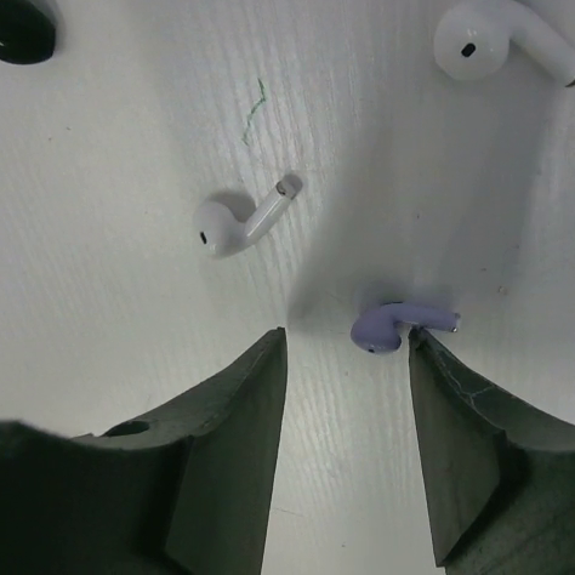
Looking through the camera, which side of the black earbud at pixel 10,28 does the lavender earbud at pixel 374,331 not sit on, left or right?

left

From the point of view of a person staring straight into this camera, is the black earbud at pixel 10,28 toward their left or right?

right

If the gripper always grabs whichever remaining object is closest to the camera, would it grab the lavender earbud at pixel 374,331 later than the white earbud at pixel 473,34?

yes

To give the white earbud at pixel 473,34 more sideways clearance from the lavender earbud at pixel 374,331, which way should the white earbud at pixel 473,34 be slid in the image, left or right?

right

Suppose the image is cut down the middle and the two halves trade places. Would the white earbud at pixel 473,34 then sit in the right-hand half?

no

